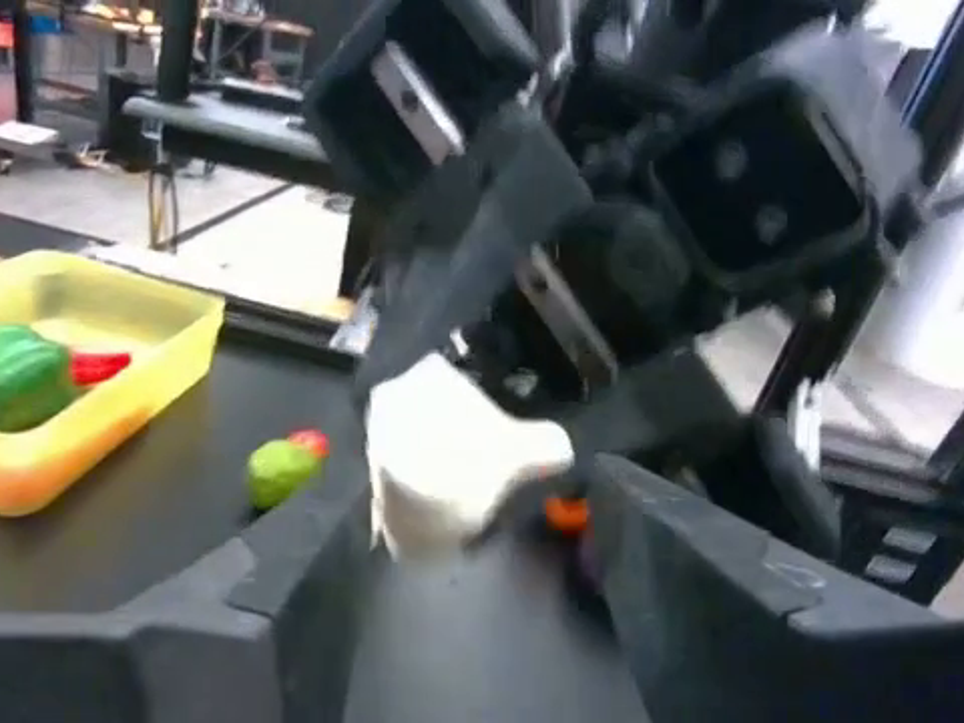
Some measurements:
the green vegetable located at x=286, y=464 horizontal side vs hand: left
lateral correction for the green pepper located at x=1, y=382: left: 28 cm
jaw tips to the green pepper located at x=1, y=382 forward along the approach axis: 28 cm
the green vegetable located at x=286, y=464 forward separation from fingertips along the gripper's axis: 29 cm
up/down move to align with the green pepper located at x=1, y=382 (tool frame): down: 9 cm
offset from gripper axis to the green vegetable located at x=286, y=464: left: 10 cm / down: 15 cm
